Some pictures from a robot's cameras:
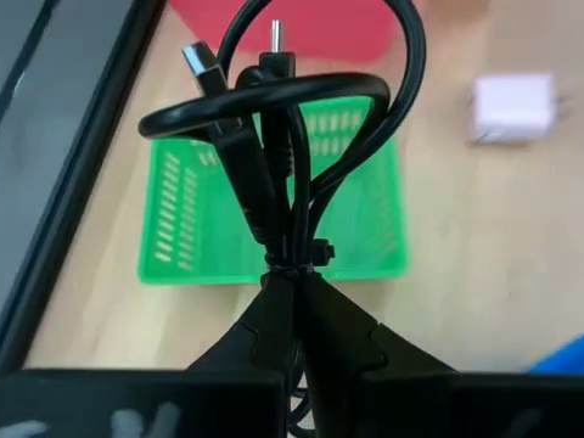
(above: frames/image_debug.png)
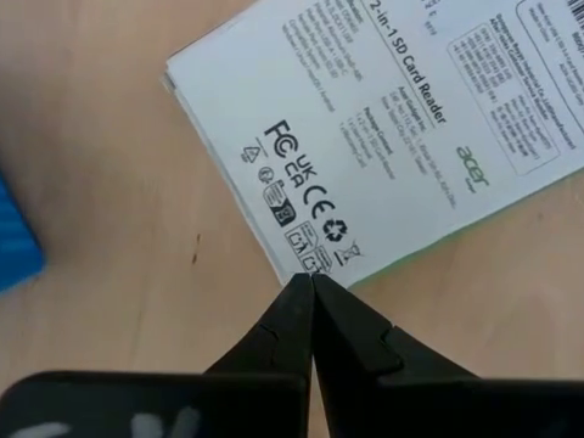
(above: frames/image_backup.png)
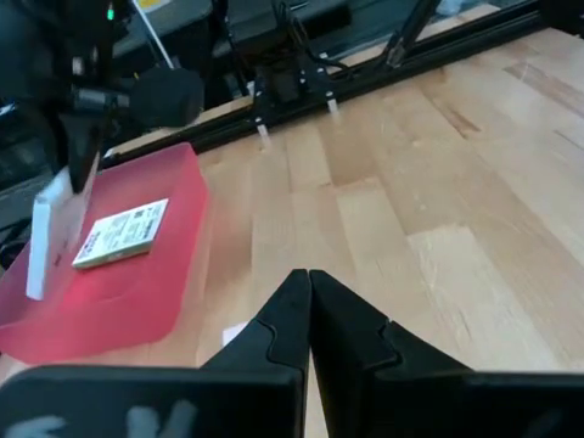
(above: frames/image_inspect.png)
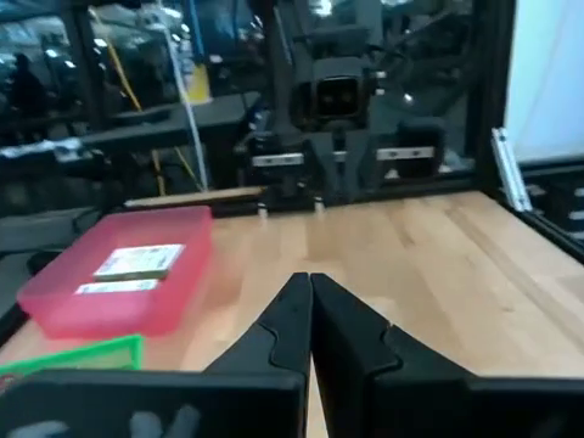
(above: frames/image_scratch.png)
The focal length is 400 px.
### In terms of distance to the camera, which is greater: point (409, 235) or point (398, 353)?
point (409, 235)

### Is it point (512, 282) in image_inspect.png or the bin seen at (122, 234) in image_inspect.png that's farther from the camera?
bin seen at (122, 234) in image_inspect.png

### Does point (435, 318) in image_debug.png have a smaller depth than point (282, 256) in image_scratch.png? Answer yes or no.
Yes.

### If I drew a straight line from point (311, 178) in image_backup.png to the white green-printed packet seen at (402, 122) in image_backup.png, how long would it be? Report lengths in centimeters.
2.8

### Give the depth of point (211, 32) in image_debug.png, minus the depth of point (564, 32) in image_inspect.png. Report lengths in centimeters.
-19.0

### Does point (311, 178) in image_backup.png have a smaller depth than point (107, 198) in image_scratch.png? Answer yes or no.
Yes.

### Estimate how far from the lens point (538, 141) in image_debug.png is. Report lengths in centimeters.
27.2

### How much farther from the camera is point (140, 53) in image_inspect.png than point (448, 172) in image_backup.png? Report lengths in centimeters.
71.8

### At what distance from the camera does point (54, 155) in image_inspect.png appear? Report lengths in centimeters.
29.3

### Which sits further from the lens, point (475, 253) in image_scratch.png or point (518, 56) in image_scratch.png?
point (518, 56) in image_scratch.png

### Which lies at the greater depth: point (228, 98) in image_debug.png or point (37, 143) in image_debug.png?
point (37, 143) in image_debug.png

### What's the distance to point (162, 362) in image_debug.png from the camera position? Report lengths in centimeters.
25.7

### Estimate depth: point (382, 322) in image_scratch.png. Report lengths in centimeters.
7.5

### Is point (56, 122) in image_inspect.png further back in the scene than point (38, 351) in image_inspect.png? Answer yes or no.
No.

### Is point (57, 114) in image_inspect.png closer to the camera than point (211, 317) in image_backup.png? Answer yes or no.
No.

